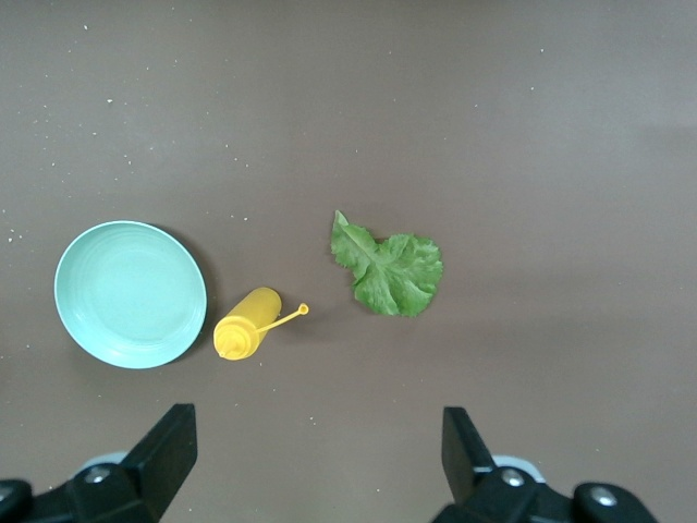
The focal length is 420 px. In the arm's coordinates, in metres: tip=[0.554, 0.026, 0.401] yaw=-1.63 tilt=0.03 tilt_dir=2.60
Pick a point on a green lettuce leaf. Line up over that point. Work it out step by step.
Green lettuce leaf: pixel (398, 271)
Going straight down, the gripper lands at: (344, 266)
Offset right in the image ≈ 0.071 m
Offset up in the image ≈ -0.008 m
Image right, in the arm's axes = (cos(yaw), sin(yaw)) = (cos(-1.63), sin(-1.63)) = (-0.059, -0.998)
Image up, in the arm's axes = (-sin(yaw), cos(yaw)) = (0.998, -0.059)
Move = offset right × image right + offset up × image up = 0.071 × (-0.059, -0.998) + (-0.008) × (0.998, -0.059) = (-0.012, -0.070) m
Target = tip + move = (0.554, 0.026) + (-0.012, -0.070) = (0.542, -0.044) m
Length of the move = √((-0.012)² + (-0.070)²) = 0.071 m
Lined up before moving (within 0.02 m)? 0.071 ≥ 0.02, so no
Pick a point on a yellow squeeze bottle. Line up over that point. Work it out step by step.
Yellow squeeze bottle: pixel (241, 331)
Going straight down, the gripper lands at: (344, 266)
Offset right in the image ≈ -0.101 m
Offset up in the image ≈ -0.043 m
Image right, in the arm's axes = (cos(yaw), sin(yaw)) = (cos(-1.63), sin(-1.63)) = (-0.059, -0.998)
Image up, in the arm's axes = (-sin(yaw), cos(yaw)) = (0.998, -0.059)
Move = offset right × image right + offset up × image up = -0.101 × (-0.059, -0.998) + (-0.043) × (0.998, -0.059) = (-0.037, 0.103) m
Target = tip + move = (0.554, 0.026) + (-0.037, 0.103) = (0.517, 0.129) m
Length of the move = √((-0.037)² + 0.103²) = 0.109 m
Lined up before moving (within 0.02 m)? 0.109 ≥ 0.02, so no
